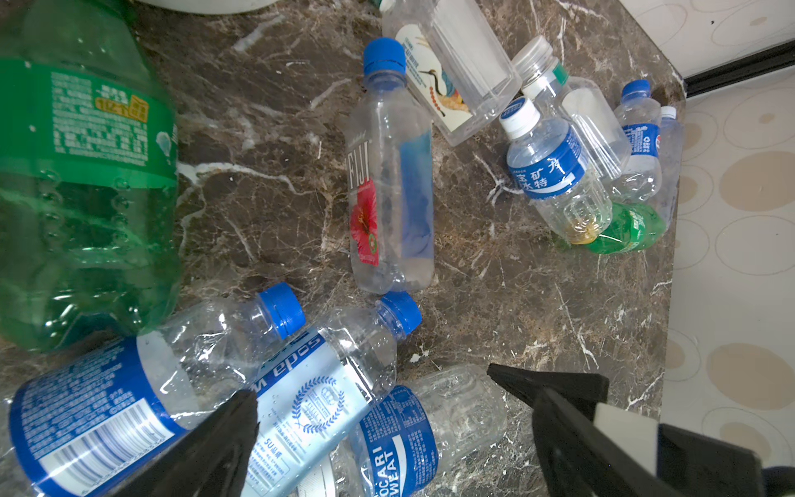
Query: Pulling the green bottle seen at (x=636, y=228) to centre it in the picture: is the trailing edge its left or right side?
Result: Right.
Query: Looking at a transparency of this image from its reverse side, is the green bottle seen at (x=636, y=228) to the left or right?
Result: Left.
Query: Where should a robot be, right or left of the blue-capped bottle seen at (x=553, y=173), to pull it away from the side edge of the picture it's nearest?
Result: Left.
